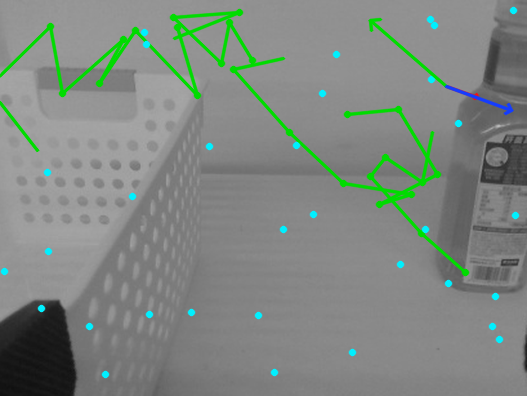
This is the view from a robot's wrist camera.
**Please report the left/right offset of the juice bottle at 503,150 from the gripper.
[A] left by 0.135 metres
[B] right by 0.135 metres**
B

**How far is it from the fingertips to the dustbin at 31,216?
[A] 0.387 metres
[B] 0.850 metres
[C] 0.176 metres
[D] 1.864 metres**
A

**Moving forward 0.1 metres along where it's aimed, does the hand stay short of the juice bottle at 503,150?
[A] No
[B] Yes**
B

